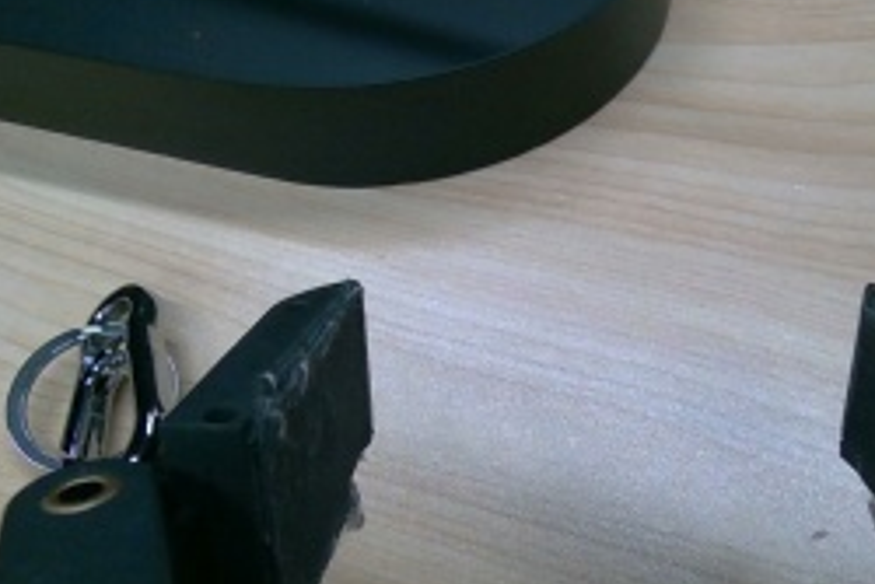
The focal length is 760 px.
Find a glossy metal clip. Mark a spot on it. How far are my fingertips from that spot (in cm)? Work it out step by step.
Where the fingertips would meet: at (604, 351), depth ≈ 11.2 cm
Glossy metal clip: at (117, 337), depth ≈ 14.6 cm
Ahead = object depth - fingertip depth = 14.6 - 11.2 = 3.4 cm
Right of the fingertips ≈ -9.1 cm
Down from the fingertips ≈ -0.1 cm
Distance = √(ahead² + right² + down²) = √(3.4² + (-9.1)² + (-0.1)²) = 9.7 cm
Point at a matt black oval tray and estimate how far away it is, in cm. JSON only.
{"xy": [313, 36], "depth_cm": 20.1}
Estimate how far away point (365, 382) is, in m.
0.10
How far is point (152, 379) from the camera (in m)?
0.14
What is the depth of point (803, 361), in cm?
14.5
